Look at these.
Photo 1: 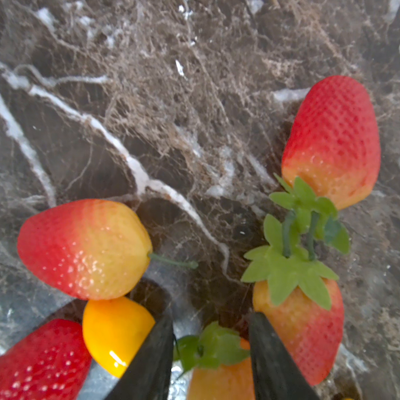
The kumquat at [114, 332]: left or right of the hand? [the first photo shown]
left

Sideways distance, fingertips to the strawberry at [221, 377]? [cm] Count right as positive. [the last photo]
0.5

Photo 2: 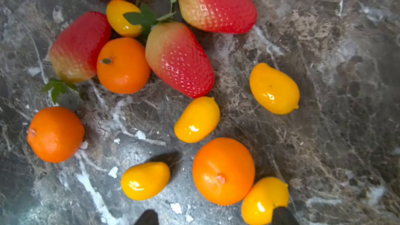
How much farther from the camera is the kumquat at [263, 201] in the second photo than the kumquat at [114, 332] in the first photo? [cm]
5.1

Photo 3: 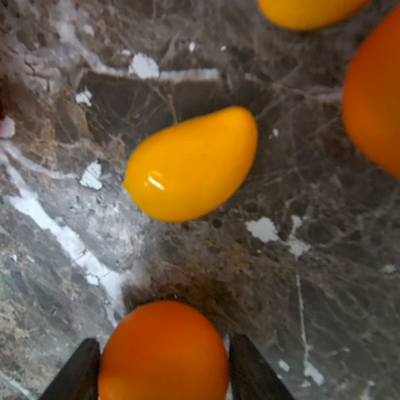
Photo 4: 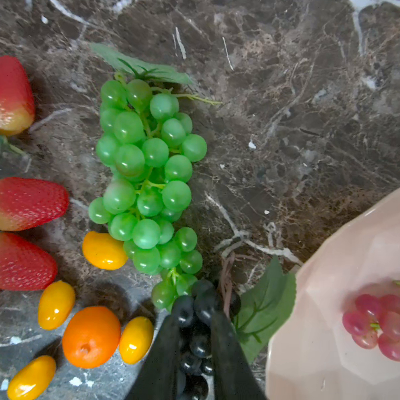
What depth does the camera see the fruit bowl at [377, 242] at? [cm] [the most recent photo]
17.7

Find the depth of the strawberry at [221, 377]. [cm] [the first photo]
9.2

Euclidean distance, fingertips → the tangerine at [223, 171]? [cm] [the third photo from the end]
5.0

